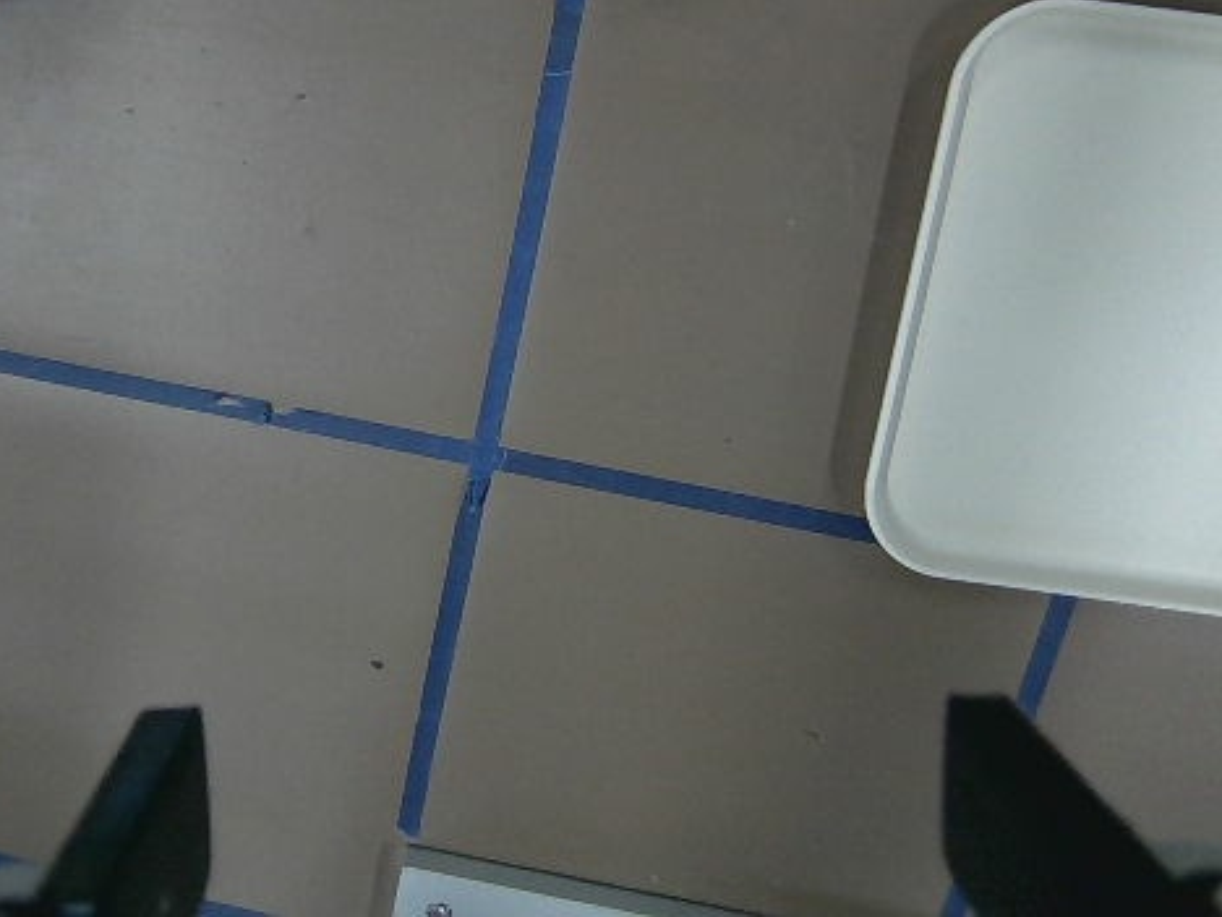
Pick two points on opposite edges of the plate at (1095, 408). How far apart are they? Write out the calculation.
True size ≈ 22.2 cm
Edge pixels: (1082, 593), (1152, 12)
Size in the image = √((1152 − 1082)² + (593 − 12)²) = 585 px
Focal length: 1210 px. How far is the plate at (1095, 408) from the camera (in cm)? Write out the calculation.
Depth = focal length × true size ÷ size in the image = 1210 × 22.2 ÷ 585 = 45.9 cm
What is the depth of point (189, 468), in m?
0.501
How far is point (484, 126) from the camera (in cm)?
45.4
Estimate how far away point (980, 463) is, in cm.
46.8
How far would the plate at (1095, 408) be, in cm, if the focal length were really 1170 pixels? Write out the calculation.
Depth = focal length × true size ÷ size in the image = 1170 × 22.2 ÷ 585 = 44.4 cm
